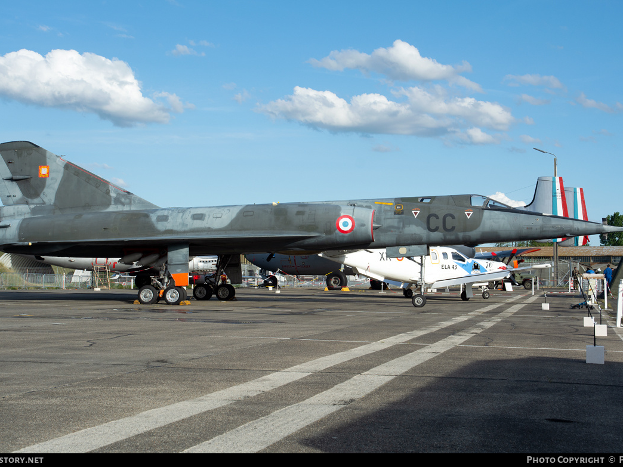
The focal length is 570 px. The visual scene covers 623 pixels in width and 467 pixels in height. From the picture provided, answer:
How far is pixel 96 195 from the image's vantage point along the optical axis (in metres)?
21.7

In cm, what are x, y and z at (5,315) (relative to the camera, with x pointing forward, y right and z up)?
(1458, -775, -207)

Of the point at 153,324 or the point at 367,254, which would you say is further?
the point at 367,254

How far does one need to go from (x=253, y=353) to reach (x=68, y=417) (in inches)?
142

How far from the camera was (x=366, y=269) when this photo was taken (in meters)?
25.6

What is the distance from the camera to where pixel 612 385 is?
5499mm

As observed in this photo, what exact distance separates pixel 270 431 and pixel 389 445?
0.81m

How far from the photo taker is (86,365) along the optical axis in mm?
6683

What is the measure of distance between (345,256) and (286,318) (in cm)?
1239

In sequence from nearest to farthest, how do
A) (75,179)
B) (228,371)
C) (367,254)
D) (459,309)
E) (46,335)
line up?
(228,371), (46,335), (459,309), (75,179), (367,254)

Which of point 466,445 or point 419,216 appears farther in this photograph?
point 419,216

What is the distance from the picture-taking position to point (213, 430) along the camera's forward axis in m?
3.78

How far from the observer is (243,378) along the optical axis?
228 inches

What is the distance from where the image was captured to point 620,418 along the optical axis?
4.18 m

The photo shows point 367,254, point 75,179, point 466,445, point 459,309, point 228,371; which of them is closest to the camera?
point 466,445

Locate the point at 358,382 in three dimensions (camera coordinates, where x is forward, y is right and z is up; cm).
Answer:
(553, 46, -146)

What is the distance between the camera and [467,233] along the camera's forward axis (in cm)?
1847

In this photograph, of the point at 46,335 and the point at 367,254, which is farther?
the point at 367,254

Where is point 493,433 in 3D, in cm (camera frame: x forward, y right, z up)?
(375, 122, -134)

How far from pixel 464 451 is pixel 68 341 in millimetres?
7347

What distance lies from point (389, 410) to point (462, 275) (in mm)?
19952

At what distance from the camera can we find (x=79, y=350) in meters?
7.97

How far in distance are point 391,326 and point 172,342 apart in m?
4.73
